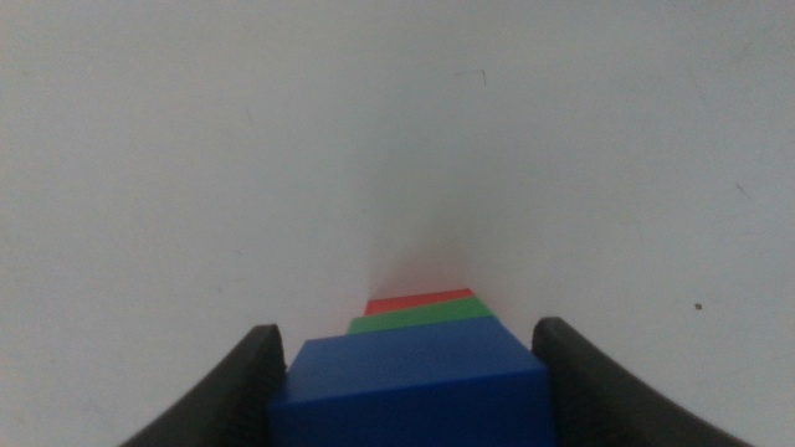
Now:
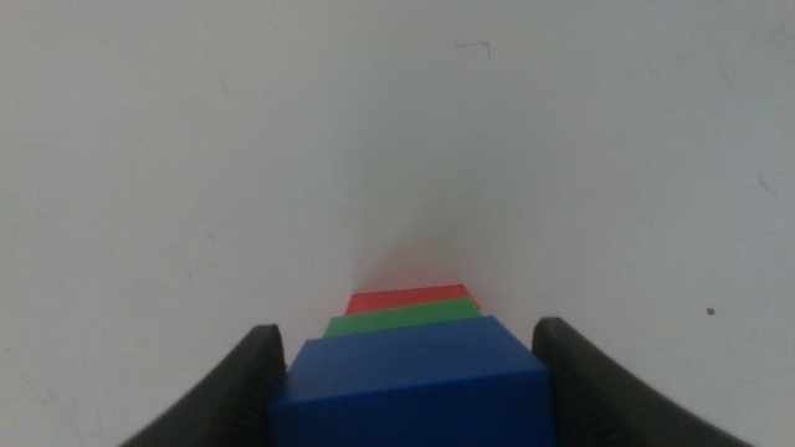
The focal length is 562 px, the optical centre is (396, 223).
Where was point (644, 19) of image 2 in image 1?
[623, 44]
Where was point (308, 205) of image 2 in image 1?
[326, 220]
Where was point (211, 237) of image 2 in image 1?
[239, 253]
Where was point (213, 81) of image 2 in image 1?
[237, 112]
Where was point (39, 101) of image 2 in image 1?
[80, 134]
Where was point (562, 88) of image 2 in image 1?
[552, 108]
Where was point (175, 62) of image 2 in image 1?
[204, 96]
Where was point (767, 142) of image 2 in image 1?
[741, 150]
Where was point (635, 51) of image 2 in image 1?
[616, 73]
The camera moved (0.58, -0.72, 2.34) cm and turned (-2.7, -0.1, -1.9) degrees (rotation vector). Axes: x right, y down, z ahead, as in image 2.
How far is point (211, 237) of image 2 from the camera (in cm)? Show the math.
Same point in image 1: (239, 253)
Lens distortion: small
Without the rotation = (239, 253) rotated by (2.7, 0.1, 1.9) degrees = (240, 221)
Shift in x = 240 - 211 = 29 px
Pixels from centre = 240 - 396 = -156 px
Depth = (focal length * move right - pixels from centre * move ahead) / shift = (562 * 0.58 - (-156) * 2.34) / 29 = (325.96 - (-365.04)) / 29 = 691 / 29 = 23.8 cm
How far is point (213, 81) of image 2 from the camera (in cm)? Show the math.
Same point in image 1: (237, 112)
Lens distortion: small
Without the rotation = (237, 112) rotated by (2.7, 0.1, 1.9) degrees = (241, 79)
Shift in x = 241 - 213 = 28 px
Pixels from centre = 241 - 396 = -155 px
Depth = (focal length * move right - pixels from centre * move ahead) / shift = (562 * 0.58 - (-155) * 2.34) / 28 = (325.96 - (-362.7)) / 28 = 688.66 / 28 = 24.6 cm
